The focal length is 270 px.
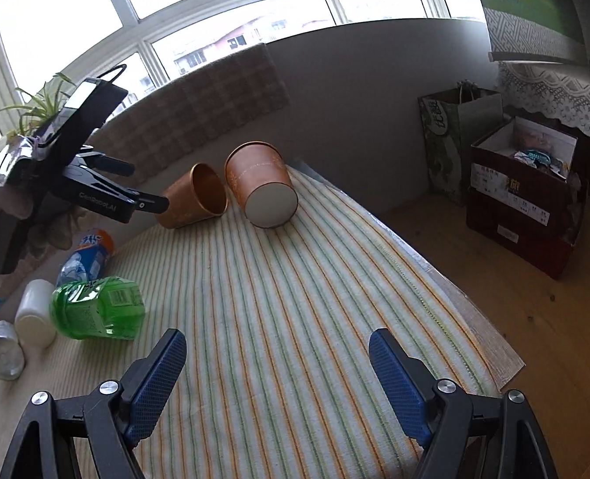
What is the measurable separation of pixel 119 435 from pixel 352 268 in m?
0.172

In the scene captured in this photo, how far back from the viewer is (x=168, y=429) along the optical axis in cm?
12.6

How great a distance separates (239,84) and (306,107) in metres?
0.120

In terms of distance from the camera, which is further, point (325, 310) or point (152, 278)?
point (152, 278)

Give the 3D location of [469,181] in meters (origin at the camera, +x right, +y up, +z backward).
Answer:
(0.380, 0.132, -0.492)

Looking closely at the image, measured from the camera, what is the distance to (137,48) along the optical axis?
29.46 inches

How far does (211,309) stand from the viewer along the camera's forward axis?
202 mm

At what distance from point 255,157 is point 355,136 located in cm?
29.4

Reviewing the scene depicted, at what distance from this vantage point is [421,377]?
7.4 centimetres

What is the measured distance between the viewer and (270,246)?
0.791 feet

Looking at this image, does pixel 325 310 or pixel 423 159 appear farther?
pixel 423 159

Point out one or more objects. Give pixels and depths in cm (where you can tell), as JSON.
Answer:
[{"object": "white bottle", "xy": [35, 314]}, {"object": "blue-and-orange bottle", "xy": [86, 257], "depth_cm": 28.1}, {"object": "green bottle", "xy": [99, 307], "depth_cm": 17.4}, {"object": "small jar", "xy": [5, 355]}, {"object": "striped cloth", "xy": [283, 318], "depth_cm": 17.4}]

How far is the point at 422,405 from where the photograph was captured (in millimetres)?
62

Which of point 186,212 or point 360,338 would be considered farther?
point 186,212

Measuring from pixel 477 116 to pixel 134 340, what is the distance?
66.4 cm

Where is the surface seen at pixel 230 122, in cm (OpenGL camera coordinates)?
(-10.0, 18.8, -39.6)

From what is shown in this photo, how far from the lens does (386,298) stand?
0.525ft

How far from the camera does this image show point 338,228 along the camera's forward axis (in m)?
0.227
